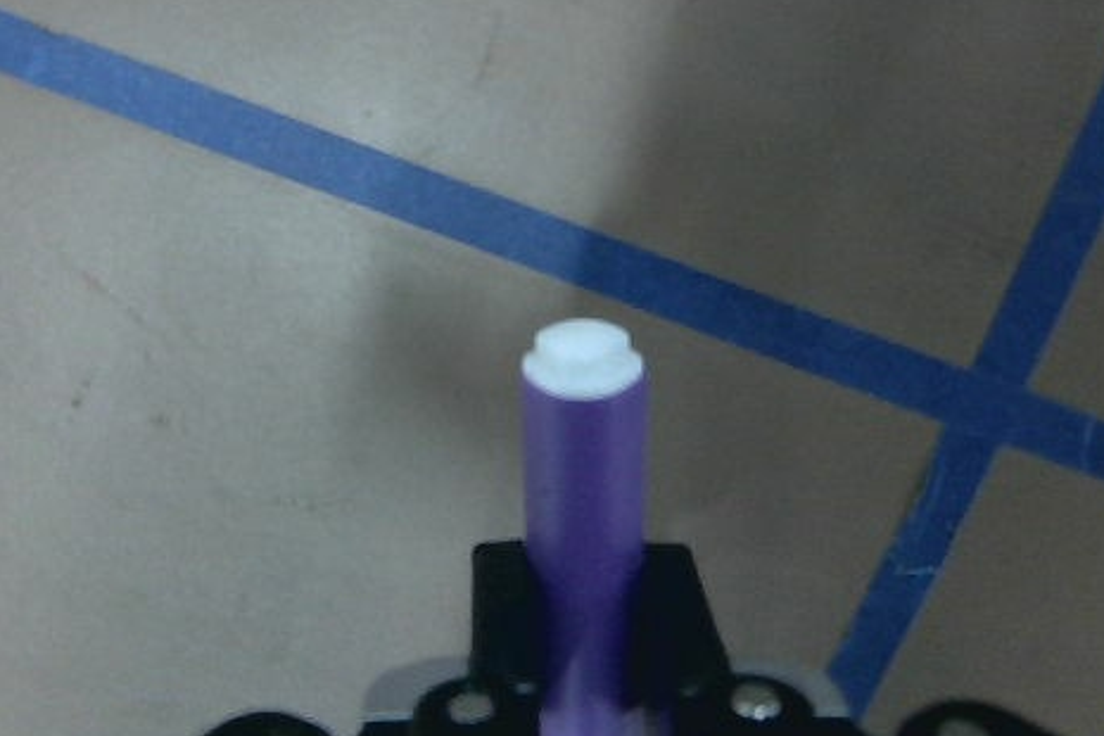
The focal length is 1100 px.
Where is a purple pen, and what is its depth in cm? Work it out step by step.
Position in the image: (580, 373)
Edge pixels: (530, 550), (642, 550)
Size in pixels = 642 − 530 = 112 px
Actual size ≈ 1.5 cm
Depth = focal length × actual size ÷ size in pixels = 1100 × 1.5 ÷ 112 = 14.7 cm
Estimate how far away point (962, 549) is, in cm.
19.4
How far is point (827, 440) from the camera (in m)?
0.191
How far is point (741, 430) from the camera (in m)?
0.191
